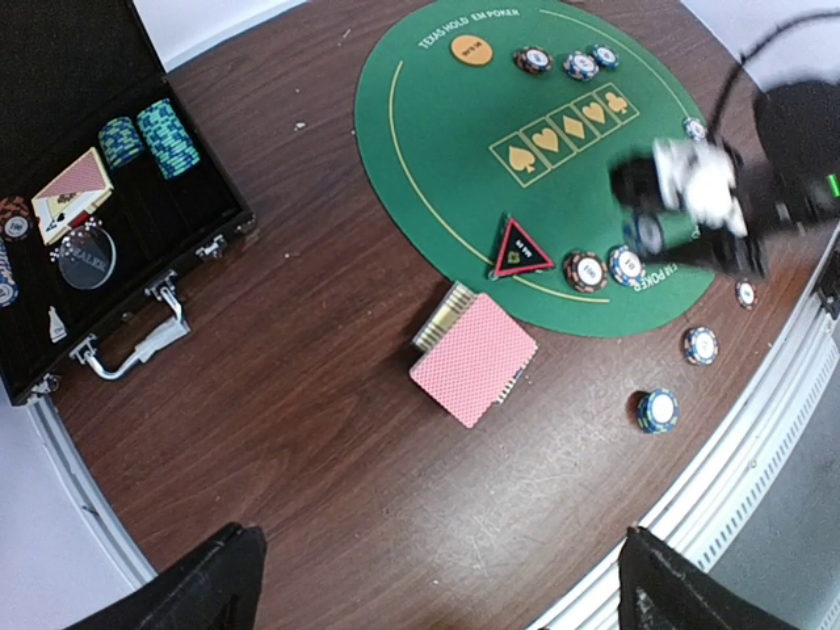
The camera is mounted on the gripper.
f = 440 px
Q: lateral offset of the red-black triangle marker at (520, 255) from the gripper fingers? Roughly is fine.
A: Right 8 cm
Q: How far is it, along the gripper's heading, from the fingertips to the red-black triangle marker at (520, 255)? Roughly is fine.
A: Approx. 33 cm
